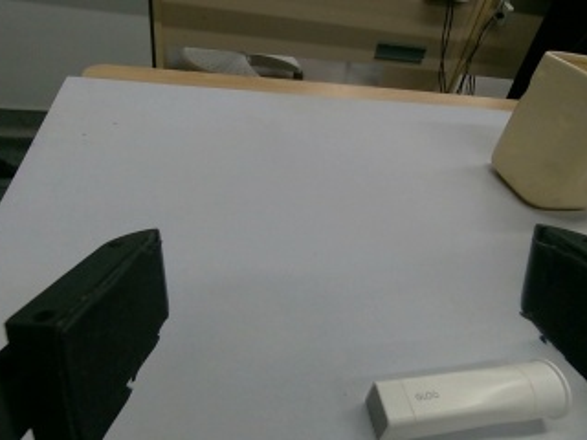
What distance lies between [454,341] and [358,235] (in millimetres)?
92

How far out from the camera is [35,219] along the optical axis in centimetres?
23.8

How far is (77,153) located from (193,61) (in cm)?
168.3

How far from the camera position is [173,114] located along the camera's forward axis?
0.36m

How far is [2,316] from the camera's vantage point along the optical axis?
0.19 m

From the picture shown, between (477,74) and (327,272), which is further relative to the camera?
(477,74)

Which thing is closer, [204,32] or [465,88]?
[204,32]

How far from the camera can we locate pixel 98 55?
126.2 centimetres

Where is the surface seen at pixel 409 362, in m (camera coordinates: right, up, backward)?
(0.060, -0.073, -0.201)

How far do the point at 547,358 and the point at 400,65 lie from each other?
155.2 cm

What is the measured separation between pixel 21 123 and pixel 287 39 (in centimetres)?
93.3

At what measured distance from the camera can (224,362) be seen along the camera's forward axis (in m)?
0.19

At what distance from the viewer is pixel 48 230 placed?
0.764ft

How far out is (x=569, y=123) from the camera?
29.1 cm

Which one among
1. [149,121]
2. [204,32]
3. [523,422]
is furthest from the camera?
[204,32]

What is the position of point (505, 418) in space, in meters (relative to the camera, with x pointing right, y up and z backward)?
(0.094, -0.088, -0.173)

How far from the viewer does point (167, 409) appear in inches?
6.53

